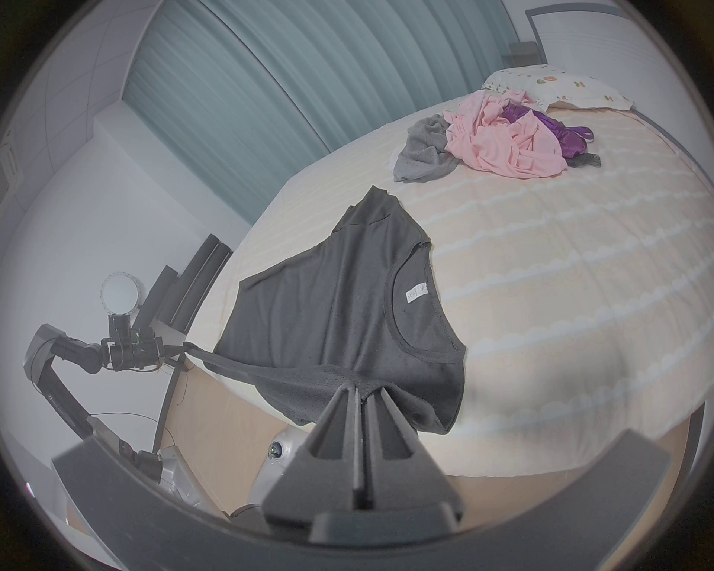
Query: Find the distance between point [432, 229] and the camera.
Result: 302 millimetres.
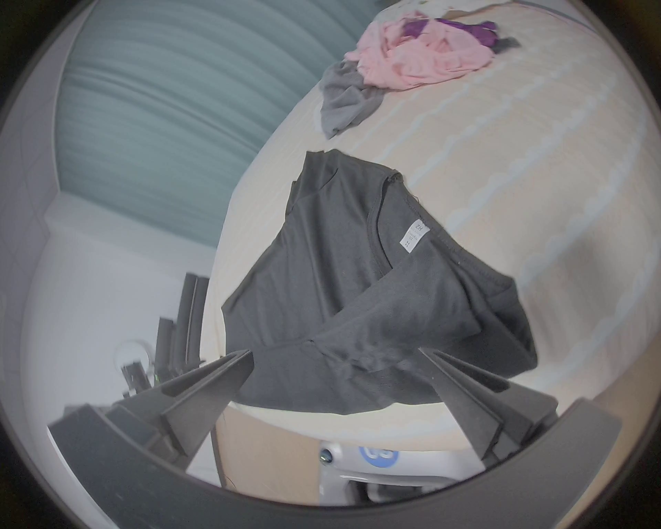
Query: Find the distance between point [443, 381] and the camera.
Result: 61 millimetres.
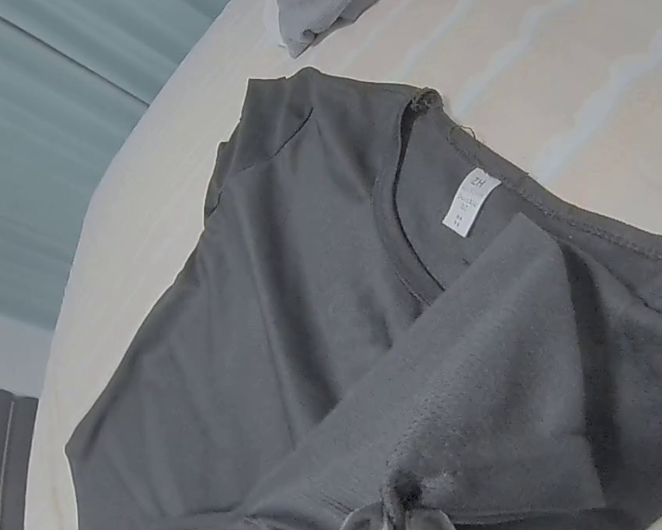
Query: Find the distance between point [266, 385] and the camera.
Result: 233 millimetres.
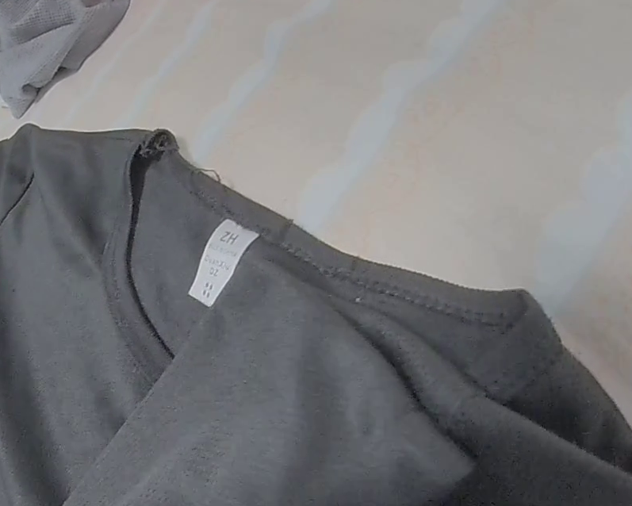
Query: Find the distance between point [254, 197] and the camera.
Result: 163 millimetres.
